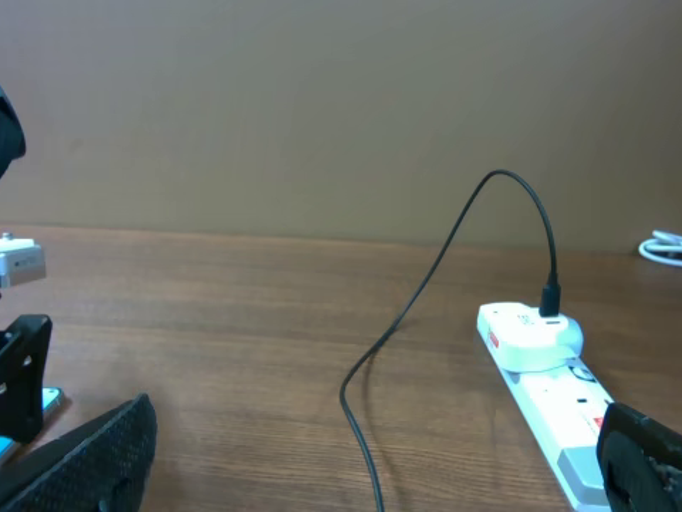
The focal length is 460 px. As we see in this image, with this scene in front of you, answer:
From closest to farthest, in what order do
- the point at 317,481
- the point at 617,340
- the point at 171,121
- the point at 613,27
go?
the point at 317,481 → the point at 617,340 → the point at 613,27 → the point at 171,121

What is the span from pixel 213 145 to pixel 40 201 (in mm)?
284

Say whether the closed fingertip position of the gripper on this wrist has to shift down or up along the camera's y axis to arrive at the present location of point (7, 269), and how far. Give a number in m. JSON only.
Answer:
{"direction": "up", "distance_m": 0.026}

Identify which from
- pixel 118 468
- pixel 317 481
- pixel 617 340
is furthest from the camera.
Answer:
pixel 617 340

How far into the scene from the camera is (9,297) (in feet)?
1.70

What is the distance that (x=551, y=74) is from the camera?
0.52 metres

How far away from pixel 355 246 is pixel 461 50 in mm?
275

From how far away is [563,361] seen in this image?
34.6 cm

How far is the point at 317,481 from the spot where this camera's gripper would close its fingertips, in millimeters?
233

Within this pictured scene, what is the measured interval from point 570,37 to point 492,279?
291 mm

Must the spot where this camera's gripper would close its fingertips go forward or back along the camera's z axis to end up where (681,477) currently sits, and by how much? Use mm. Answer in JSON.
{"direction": "back", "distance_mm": 28}

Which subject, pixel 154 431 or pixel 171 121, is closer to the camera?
pixel 154 431

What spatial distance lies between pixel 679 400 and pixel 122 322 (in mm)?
507

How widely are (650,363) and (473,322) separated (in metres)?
0.16

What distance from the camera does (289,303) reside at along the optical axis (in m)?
0.50

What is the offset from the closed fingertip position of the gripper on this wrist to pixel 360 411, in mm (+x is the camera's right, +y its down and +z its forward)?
(8, 84, 257)

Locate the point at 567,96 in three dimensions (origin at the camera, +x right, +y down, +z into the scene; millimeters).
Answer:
(273, -192, 531)

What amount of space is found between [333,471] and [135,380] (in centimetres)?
19.0

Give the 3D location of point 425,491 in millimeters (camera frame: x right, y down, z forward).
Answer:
(54, 149, 288)

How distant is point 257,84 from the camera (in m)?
0.58

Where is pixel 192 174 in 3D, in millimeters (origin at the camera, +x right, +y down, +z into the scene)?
(-200, -111, 645)

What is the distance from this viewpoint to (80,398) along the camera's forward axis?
374 millimetres

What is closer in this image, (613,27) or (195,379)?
(195,379)

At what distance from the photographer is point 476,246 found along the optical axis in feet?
2.04

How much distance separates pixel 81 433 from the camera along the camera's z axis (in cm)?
7.9

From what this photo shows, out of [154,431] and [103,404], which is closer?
[154,431]

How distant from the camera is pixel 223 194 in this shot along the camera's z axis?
652 mm
